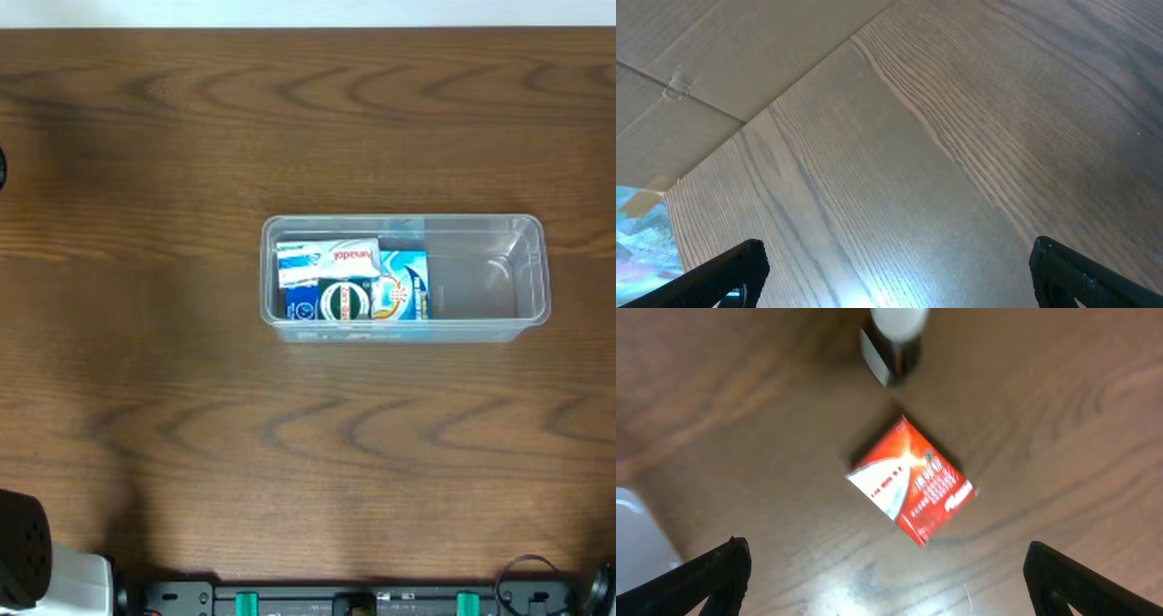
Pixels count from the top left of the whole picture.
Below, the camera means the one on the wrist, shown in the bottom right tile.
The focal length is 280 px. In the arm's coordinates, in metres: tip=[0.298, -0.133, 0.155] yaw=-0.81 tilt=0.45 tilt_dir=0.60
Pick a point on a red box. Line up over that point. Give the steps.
Red box: at (910, 490)
Where the gripper would land: (875, 506)
Gap right in the picture ≈ 0.029 m
Gap up in the picture ≈ 0.014 m
Picture right, in the arm's axes = (cos(yaw), sin(yaw)) = (cos(-0.81), sin(-0.81)) = (0.689, -0.724)
Picture up, in the arm's axes = (-sin(yaw), cos(yaw)) = (0.724, 0.689)
Move = gap right × picture right + gap up × picture up = 0.029 × (0.689, -0.724) + 0.014 × (0.724, 0.689) = (0.030, -0.011) m
Target = tip + move = (0.298, -0.133) + (0.030, -0.011) = (0.328, -0.144) m
Distance to move = √(0.030² + (-0.011)²) = 0.032 m
Lined up before moving (within 0.02 m)? 0.032 ≥ 0.02, so no
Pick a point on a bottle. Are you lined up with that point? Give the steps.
Bottle: at (893, 335)
Where the gripper would land: (875, 506)
Gap right in the picture ≈ 0.008 m
Gap up in the picture ≈ 0.108 m
Picture right, in the arm's axes = (cos(yaw), sin(yaw)) = (cos(-0.81), sin(-0.81)) = (0.689, -0.724)
Picture up, in the arm's axes = (-sin(yaw), cos(yaw)) = (0.724, 0.689)
Move = gap right × picture right + gap up × picture up = 0.008 × (0.689, -0.724) + 0.108 × (0.724, 0.689) = (0.084, 0.069) m
Target = tip + move = (0.298, -0.133) + (0.084, 0.069) = (0.382, -0.064) m
Distance to move = √(0.084² + 0.069²) = 0.109 m
Lined up (within 0.02 m)? 0.109 ≥ 0.02, so no
